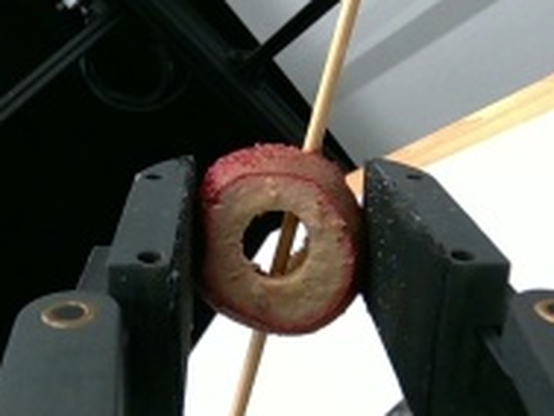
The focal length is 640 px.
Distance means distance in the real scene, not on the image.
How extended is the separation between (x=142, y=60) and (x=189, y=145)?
251 millimetres

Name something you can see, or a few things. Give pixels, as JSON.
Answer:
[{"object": "cored red fruit", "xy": [279, 238]}]

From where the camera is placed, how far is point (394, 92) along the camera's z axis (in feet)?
5.898

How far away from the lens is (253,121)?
1.633 meters

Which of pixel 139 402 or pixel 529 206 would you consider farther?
pixel 529 206

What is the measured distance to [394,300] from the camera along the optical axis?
0.096m

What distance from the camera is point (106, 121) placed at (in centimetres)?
153.1

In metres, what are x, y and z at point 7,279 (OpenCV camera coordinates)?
(-0.576, 0.154, 1.320)

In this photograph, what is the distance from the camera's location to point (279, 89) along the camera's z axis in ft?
5.518

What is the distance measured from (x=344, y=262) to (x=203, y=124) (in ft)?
5.268

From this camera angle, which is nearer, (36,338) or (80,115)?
(36,338)

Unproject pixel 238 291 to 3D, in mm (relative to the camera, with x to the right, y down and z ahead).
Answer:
(-7, 14, 110)

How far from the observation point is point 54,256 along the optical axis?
4.566ft

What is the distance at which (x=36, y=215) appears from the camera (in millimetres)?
1383

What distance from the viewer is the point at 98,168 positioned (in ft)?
4.895

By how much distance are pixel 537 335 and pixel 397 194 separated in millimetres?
33

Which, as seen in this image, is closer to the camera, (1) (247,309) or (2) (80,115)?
(1) (247,309)

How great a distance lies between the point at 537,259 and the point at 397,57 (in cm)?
149.0
